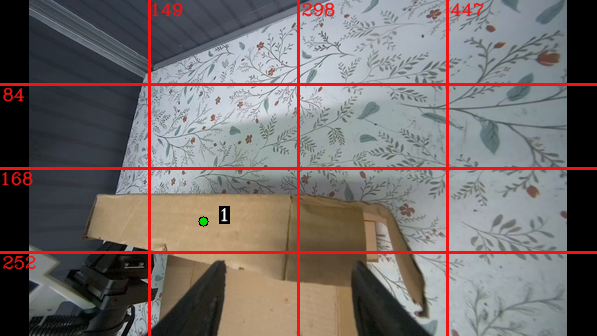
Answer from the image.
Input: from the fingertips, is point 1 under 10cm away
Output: Yes
